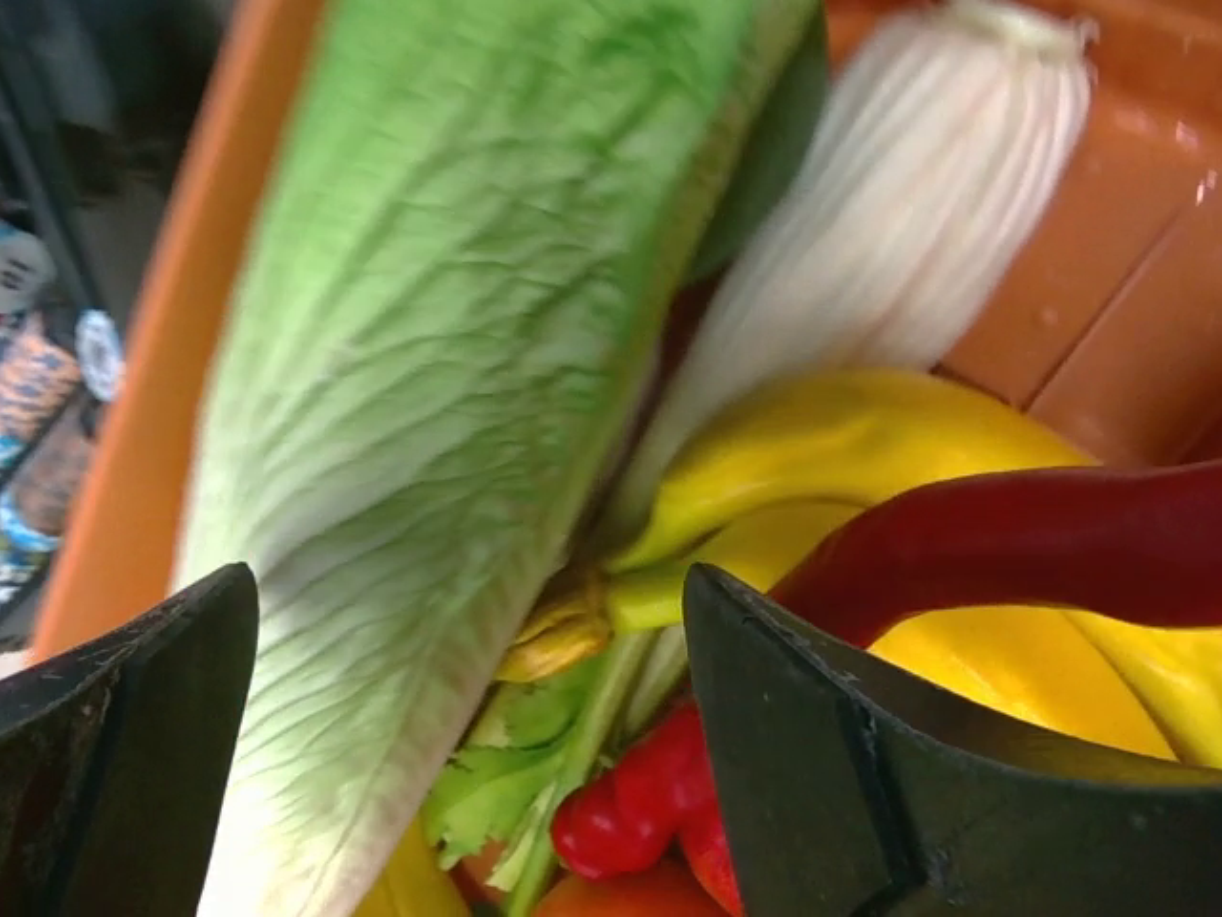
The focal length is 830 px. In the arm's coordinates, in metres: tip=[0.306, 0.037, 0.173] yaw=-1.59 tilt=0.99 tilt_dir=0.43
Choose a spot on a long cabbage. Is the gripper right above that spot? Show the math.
Long cabbage: pixel (411, 381)
Spot straight below the gripper: (632, 542)
Offset right in the image ~ -0.004 m
Offset up in the image ~ 0.035 m
Image right, in the arm's axes = (cos(yaw), sin(yaw)) = (cos(-1.59), sin(-1.59)) = (-0.019, -1.000)
Image up, in the arm's axes = (-sin(yaw), cos(yaw)) = (1.000, -0.019)
Move = offset right * image right + offset up * image up = -0.004 * (-0.019, -1.000) + 0.035 * (1.000, -0.019) = (0.035, 0.003) m
New position = tip + move = (0.306, 0.037) + (0.035, 0.003) = (0.341, 0.040) m
Length of the move = sqrt(0.035**2 + 0.003**2) = 0.035 m
Lined up (within 0.02 m)? 0.035 >= 0.02, so no
